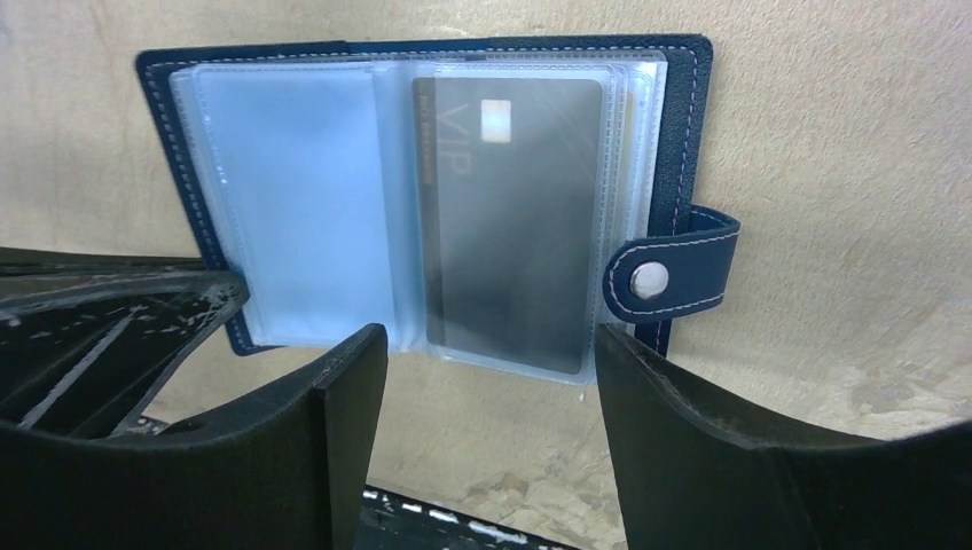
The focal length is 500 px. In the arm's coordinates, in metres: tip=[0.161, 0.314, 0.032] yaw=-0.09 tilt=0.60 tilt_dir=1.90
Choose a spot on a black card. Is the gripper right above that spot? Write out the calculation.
Black card: at (511, 134)
Going straight down, the gripper lands at: (496, 323)
Offset right in the image ≈ 0.005 m
Offset up in the image ≈ 0.058 m
Image right, in the arm's axes = (cos(yaw), sin(yaw)) = (cos(-0.09), sin(-0.09)) = (0.996, -0.090)
Image up, in the arm's axes = (-sin(yaw), cos(yaw)) = (0.090, 0.996)
Move = offset right * image right + offset up * image up = 0.005 * (0.996, -0.090) + 0.058 * (0.090, 0.996) = (0.010, 0.057) m
New position = tip + move = (0.161, 0.314) + (0.010, 0.057) = (0.171, 0.371) m
Distance to move = sqrt(0.010^2 + 0.057^2) = 0.058 m
Lined up (within 0.02 m)? 0.058 >= 0.02, so no
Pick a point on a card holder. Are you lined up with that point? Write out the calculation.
Card holder: at (423, 186)
Going straight down, the gripper lands at: (496, 323)
Offset right in the image ≈ -0.023 m
Offset up in the image ≈ 0.042 m
Image right, in the arm's axes = (cos(yaw), sin(yaw)) = (cos(-0.09), sin(-0.09)) = (0.996, -0.090)
Image up, in the arm's axes = (-sin(yaw), cos(yaw)) = (0.090, 0.996)
Move = offset right * image right + offset up * image up = -0.023 * (0.996, -0.090) + 0.042 * (0.090, 0.996) = (-0.019, 0.044) m
New position = tip + move = (0.161, 0.314) + (-0.019, 0.044) = (0.142, 0.358) m
Distance to move = sqrt((-0.019)^2 + 0.044^2) = 0.048 m
Lined up (within 0.02 m)? 0.048 >= 0.02, so no
